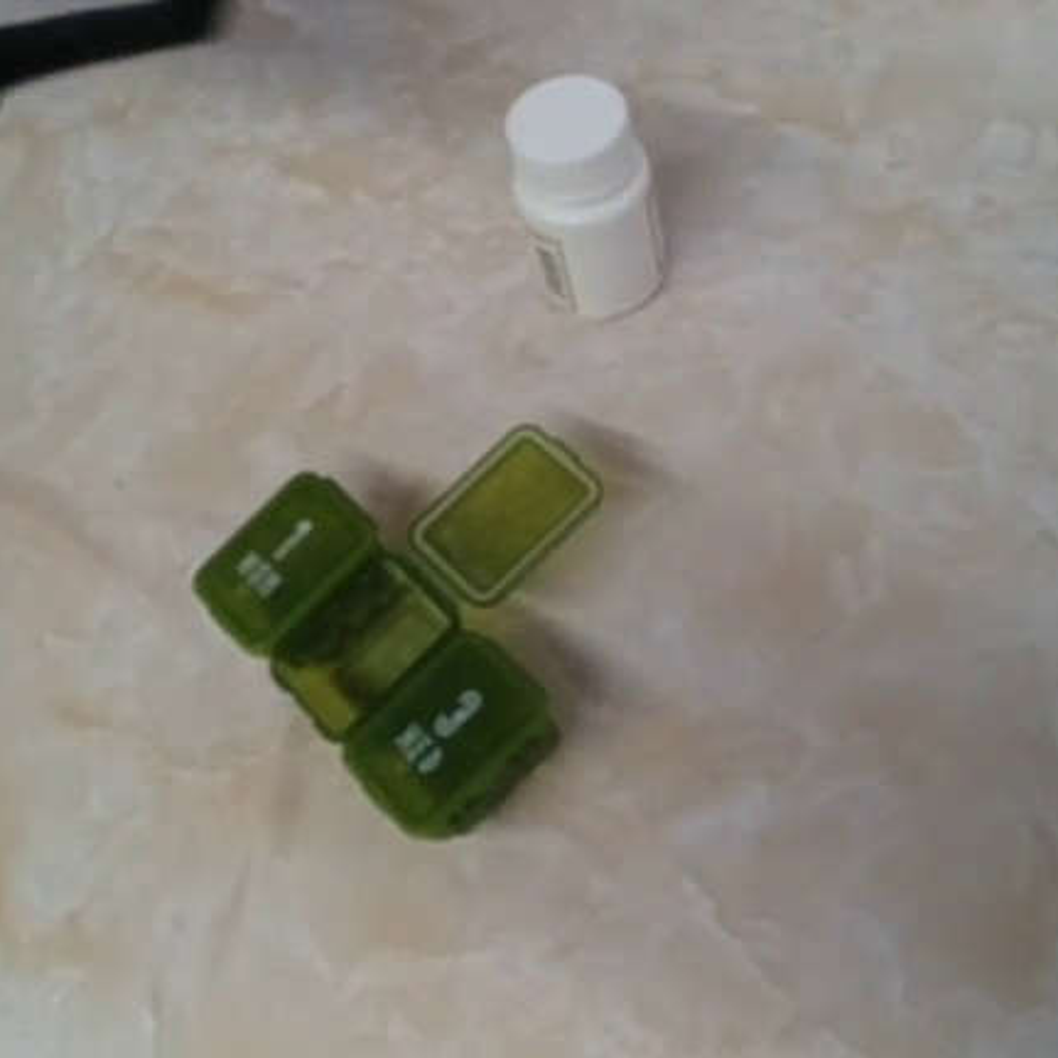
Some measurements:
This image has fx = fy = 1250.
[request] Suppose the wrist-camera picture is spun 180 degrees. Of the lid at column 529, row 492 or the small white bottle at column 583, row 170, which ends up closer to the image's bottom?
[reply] the small white bottle
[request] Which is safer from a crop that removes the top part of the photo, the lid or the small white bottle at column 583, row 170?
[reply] the lid
